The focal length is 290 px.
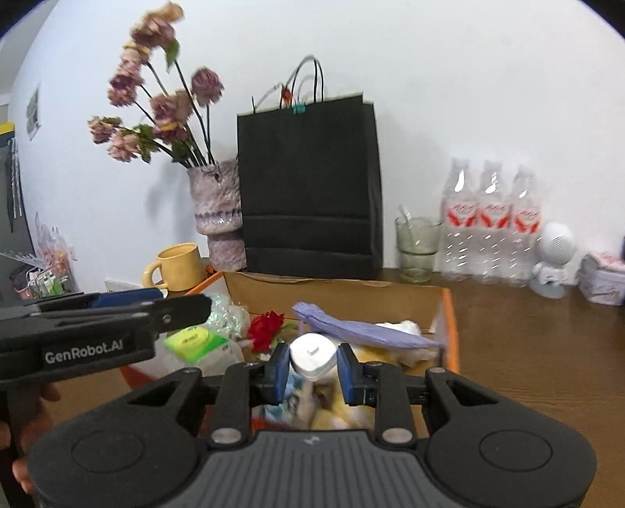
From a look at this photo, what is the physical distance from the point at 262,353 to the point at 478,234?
404mm

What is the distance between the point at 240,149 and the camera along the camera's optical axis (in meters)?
0.491

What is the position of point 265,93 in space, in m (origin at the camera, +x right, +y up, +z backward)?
(-0.104, 0.407, -0.525)

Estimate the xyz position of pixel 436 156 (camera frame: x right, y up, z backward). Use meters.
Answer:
(0.226, 0.232, -0.466)

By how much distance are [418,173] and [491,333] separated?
1.036 feet

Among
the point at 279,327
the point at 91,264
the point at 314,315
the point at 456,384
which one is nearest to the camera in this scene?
the point at 456,384

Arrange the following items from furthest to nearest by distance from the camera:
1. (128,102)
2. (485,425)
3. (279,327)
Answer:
(128,102), (279,327), (485,425)

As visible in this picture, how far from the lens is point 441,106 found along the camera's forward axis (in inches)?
16.45

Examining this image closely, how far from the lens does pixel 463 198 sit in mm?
437

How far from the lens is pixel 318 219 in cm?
48.9

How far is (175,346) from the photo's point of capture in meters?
0.277

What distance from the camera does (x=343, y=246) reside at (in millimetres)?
487

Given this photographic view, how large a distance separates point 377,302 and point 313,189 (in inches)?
8.80

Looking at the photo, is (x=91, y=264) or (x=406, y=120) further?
(x=91, y=264)

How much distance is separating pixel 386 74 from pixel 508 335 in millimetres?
489

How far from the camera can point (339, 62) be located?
1.460ft

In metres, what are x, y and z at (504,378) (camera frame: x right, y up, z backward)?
(0.221, -0.111, -0.270)

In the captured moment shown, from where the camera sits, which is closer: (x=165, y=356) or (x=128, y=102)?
(x=165, y=356)

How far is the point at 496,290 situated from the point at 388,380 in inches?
18.84

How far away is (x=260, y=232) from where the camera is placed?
0.543 meters

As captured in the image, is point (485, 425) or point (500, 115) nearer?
point (485, 425)

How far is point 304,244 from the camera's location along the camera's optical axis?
0.518 m

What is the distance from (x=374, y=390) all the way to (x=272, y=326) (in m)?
0.256
